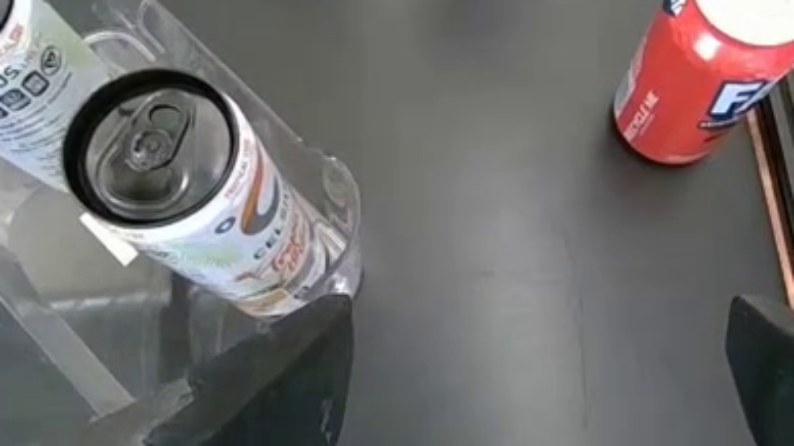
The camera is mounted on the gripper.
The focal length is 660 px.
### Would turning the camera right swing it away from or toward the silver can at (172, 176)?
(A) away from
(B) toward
(A) away from

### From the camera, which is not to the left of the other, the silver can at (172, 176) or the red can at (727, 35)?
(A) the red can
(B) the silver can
(A) the red can

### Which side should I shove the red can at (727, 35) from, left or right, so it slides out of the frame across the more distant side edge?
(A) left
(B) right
(B) right

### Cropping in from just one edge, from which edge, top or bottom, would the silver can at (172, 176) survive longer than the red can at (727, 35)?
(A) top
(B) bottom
(A) top

